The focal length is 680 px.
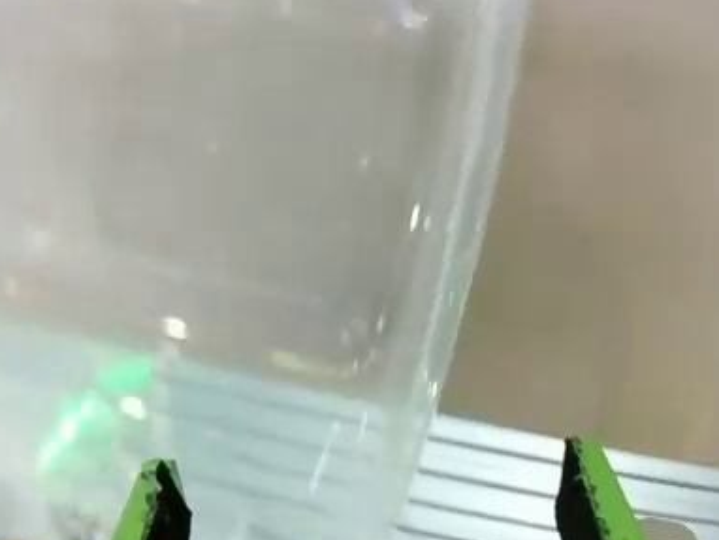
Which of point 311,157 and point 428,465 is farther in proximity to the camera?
point 428,465

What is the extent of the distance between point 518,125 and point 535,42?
0.031 meters

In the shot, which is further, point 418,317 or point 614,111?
point 418,317

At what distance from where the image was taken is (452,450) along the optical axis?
46.2 cm

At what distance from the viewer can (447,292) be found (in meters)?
0.266

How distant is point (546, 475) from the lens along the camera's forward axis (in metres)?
0.453

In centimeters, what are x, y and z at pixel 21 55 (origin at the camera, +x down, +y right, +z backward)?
(-9.8, -15.1, -27.2)

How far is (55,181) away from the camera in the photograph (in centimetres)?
29.0

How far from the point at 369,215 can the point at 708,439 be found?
172 millimetres

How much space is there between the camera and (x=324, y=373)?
0.959 ft

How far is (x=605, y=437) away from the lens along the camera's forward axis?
272 mm

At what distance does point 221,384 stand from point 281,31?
6.29 inches

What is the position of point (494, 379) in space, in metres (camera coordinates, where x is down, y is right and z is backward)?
(0.044, 0.055, -0.274)

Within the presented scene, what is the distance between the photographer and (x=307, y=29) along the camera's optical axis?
0.793 ft

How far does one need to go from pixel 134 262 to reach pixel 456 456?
0.896 ft

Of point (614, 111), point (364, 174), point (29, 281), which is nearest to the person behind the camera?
point (614, 111)

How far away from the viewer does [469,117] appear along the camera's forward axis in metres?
0.240

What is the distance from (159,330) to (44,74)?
128 millimetres

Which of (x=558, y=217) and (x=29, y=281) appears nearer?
(x=558, y=217)

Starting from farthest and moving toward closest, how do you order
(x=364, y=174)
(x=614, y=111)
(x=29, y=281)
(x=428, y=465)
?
(x=428, y=465) > (x=29, y=281) > (x=364, y=174) > (x=614, y=111)

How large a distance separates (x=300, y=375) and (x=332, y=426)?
2.9 centimetres

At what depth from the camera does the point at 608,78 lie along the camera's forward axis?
223 millimetres

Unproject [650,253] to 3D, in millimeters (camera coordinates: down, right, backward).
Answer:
(-7, 109, -241)
